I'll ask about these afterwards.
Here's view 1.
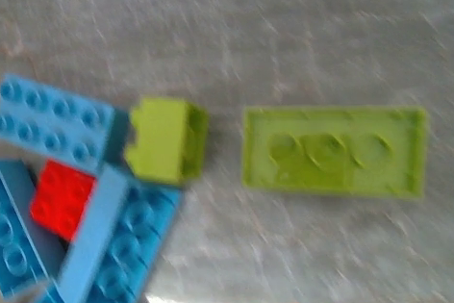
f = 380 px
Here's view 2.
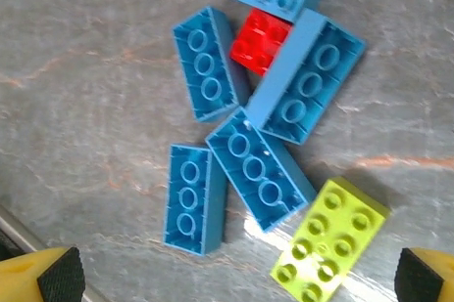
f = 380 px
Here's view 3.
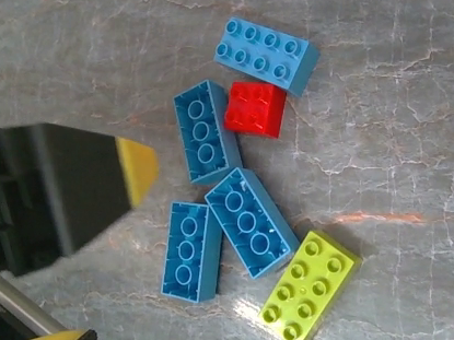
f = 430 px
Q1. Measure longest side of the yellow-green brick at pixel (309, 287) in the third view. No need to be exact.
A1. That's around 0.06 metres.

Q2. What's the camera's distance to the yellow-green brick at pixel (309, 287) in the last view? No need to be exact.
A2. That's 0.25 metres.

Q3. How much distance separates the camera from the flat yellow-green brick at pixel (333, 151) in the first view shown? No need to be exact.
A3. Approximately 0.15 metres.

